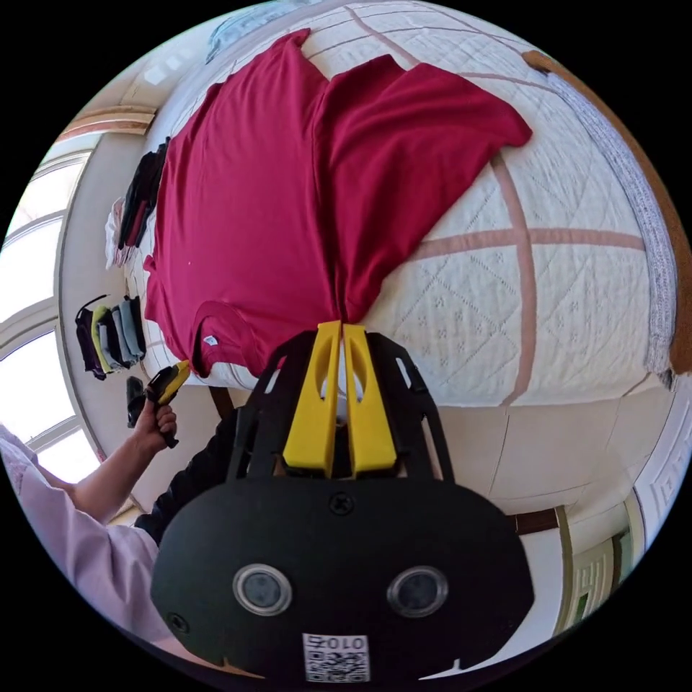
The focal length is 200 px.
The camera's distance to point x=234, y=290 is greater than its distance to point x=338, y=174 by 0.172 m.
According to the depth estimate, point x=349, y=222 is 0.262 m from the camera.
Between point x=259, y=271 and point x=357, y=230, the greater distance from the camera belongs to point x=259, y=271.
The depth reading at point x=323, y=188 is 0.248 m.
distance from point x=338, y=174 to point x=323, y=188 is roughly 0.033 m
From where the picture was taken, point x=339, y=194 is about 0.251 m away.
